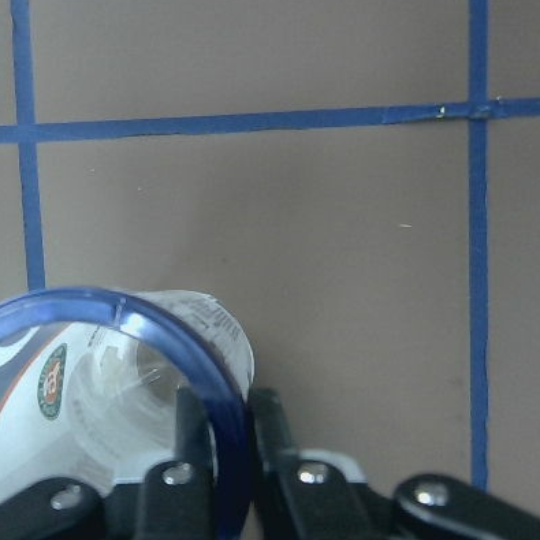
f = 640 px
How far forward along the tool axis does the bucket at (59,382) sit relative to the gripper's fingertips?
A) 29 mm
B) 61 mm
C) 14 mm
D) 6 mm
A)
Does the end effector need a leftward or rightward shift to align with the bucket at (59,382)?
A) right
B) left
B)
